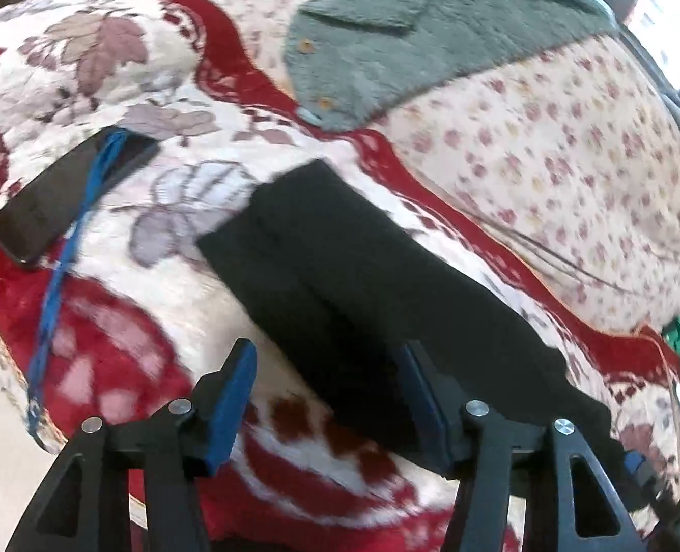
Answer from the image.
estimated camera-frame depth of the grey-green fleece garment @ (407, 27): 15.3 in.
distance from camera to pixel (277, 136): 12.6 in.
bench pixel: Bench not visible.
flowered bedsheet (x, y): (560, 170)
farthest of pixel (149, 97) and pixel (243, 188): Pixel (149, 97).
